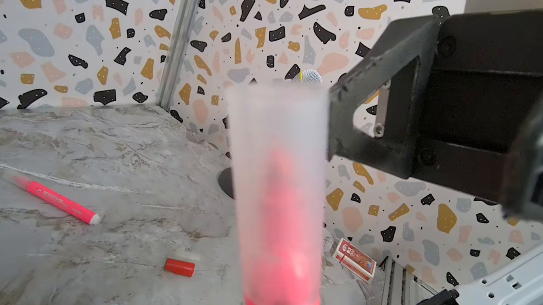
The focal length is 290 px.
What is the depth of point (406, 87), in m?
0.13
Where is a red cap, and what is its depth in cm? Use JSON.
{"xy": [182, 268], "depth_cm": 40.2}
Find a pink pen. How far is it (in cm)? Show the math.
Location: (14, 177)
Opposite edges: (4, 171), (98, 221)
Span in pixels = √((98 − 4)² + (221 − 171)²) = 106 px
True span ≈ 14.0 cm
Depth = focal length × true span / span in pixels = 290 × 14.0 / 106 = 38.3 cm
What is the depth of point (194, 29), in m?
0.76
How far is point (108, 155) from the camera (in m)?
0.53
